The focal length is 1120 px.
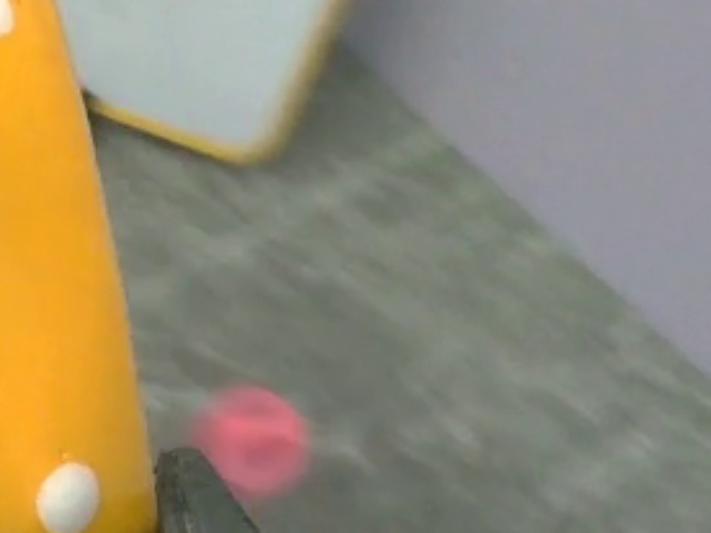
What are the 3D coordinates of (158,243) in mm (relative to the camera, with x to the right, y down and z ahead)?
(-106, -13, 593)

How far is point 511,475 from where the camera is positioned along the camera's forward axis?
0.625 meters

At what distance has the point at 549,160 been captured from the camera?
66.7cm

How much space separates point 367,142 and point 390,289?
9.3 centimetres

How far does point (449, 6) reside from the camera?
63.6 cm

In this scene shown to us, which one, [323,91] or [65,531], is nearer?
[65,531]

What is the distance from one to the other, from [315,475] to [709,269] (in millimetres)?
246

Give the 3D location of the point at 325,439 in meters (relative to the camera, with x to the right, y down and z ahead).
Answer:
(-0.017, 0.090, 0.588)

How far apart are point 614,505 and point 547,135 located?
0.207 meters

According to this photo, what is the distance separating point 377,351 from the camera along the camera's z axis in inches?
24.47

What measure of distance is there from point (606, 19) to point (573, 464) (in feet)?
0.774

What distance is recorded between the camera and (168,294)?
0.584 m

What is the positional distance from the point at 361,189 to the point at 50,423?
56.5 centimetres

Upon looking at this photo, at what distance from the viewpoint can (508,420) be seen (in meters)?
0.638

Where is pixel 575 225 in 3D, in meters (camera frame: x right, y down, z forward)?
(0.123, -0.023, 0.691)

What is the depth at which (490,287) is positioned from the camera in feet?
2.193

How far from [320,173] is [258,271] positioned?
0.076 m

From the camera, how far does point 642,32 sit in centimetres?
58.4

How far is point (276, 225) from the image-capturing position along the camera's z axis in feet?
2.055

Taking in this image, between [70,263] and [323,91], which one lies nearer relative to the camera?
[70,263]
